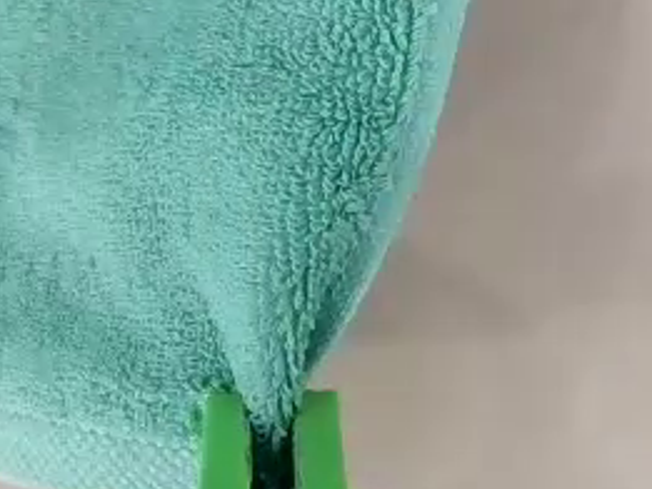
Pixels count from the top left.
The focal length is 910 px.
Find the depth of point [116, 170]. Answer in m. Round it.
Somewhere near 0.18 m.
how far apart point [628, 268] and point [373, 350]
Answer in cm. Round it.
I'd say 6 cm.
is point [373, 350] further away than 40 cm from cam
No.
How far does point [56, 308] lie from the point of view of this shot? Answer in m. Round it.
Around 0.20 m.
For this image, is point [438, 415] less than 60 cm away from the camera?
Yes.
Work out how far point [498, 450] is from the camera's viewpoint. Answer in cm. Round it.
23 cm, roughly.
